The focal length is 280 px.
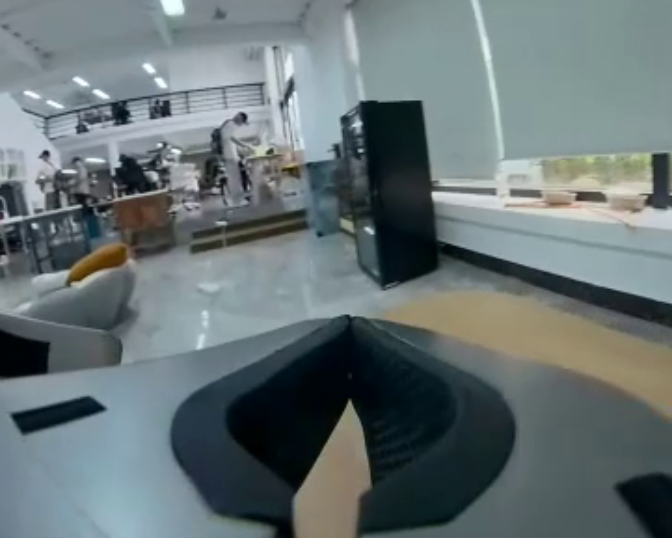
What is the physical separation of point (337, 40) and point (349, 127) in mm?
1858

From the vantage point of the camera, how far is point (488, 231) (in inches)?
55.66

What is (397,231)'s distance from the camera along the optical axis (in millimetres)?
1516

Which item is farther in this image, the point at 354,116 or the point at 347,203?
the point at 347,203

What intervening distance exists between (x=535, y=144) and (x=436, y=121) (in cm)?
83.1

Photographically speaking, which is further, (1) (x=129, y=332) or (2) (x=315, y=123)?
(2) (x=315, y=123)

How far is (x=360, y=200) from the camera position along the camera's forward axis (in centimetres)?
160.4

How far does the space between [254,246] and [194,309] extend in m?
1.367

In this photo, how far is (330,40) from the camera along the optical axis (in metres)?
2.480

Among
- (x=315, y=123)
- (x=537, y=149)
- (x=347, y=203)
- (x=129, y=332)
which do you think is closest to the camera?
(x=537, y=149)

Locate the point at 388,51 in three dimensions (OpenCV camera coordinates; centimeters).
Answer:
(45.3, -188.4, 192.5)

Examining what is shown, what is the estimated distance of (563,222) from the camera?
967 mm

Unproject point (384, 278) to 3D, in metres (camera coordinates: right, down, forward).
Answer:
(0.269, 0.057, 1.589)

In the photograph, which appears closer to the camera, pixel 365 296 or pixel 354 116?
pixel 354 116

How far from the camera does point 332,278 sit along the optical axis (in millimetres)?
1900

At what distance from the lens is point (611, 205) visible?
34.02 inches

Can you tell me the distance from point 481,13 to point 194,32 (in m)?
3.464

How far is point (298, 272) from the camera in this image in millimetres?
2104

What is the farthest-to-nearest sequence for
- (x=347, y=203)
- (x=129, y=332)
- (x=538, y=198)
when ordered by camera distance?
1. (x=347, y=203)
2. (x=129, y=332)
3. (x=538, y=198)

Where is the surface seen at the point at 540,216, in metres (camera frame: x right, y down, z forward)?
(0.916, -0.183, 1.065)

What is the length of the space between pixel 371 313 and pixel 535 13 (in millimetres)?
1700

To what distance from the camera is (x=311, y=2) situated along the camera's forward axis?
2.412m

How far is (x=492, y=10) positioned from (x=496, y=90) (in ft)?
1.531
